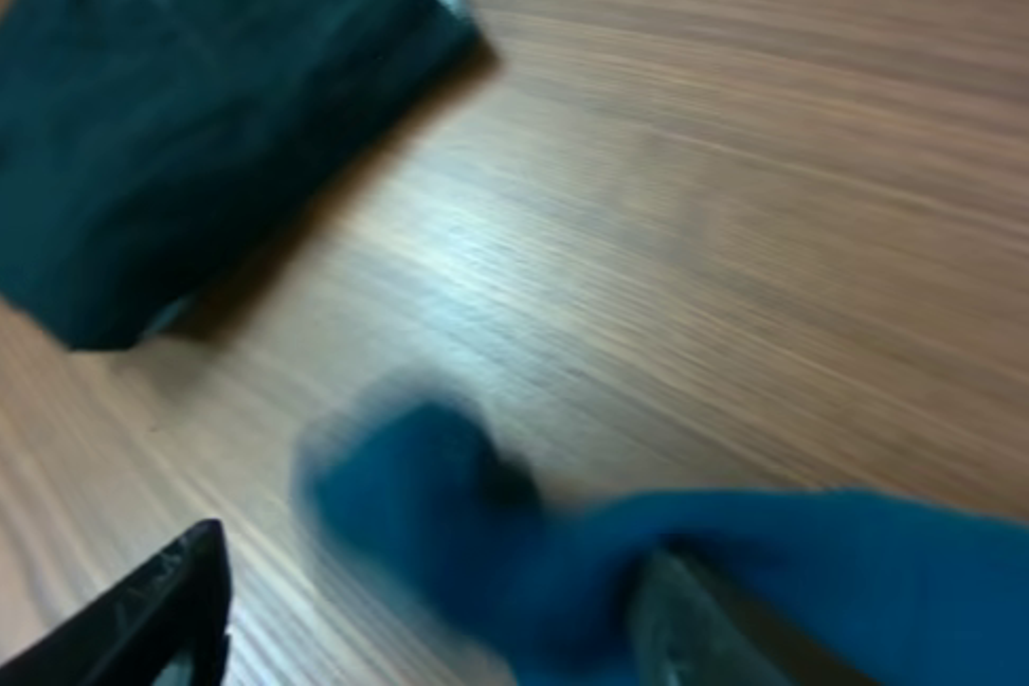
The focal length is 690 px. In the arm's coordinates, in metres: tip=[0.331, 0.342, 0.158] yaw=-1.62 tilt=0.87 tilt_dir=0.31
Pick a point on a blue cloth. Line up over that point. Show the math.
Blue cloth: at (945, 598)
Where the gripper would land: (629, 563)
Error right in the picture ≈ 0.090 m
Error up in the picture ≈ -0.009 m
Picture right, in the arm's axes = (cos(yaw), sin(yaw)) = (cos(-1.62), sin(-1.62)) = (-0.049, -0.999)
Picture up, in the arm's axes = (-sin(yaw), cos(yaw)) = (0.999, -0.049)
Move = error right × picture right + error up × picture up = 0.090 × (-0.049, -0.999) + (-0.009) × (0.999, -0.049) = (-0.013, -0.089) m
Target = tip + move = (0.331, 0.342) + (-0.013, -0.089) = (0.318, 0.253) m
Distance to move = √((-0.013)² + (-0.089)²) = 0.090 m
Lined up before the move (within 0.02 m)? 0.090 ≥ 0.02, so no
